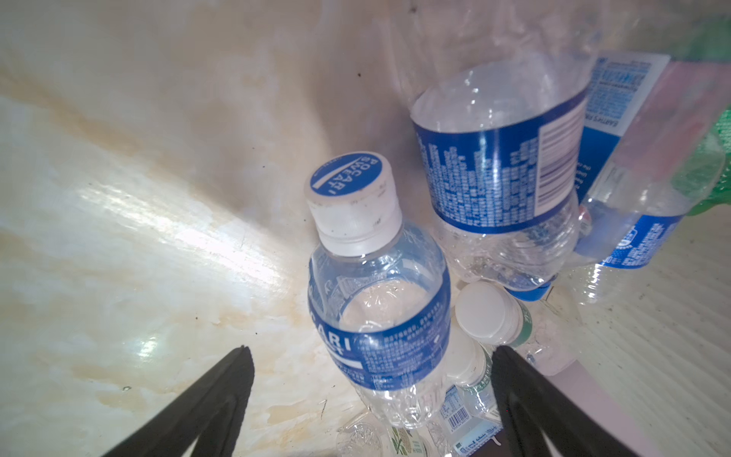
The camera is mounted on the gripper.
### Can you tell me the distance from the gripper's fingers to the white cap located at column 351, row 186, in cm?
I estimate 6.2 cm.

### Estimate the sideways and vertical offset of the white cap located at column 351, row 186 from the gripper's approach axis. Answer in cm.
It's 0.5 cm left and 6.0 cm up in the gripper's frame.

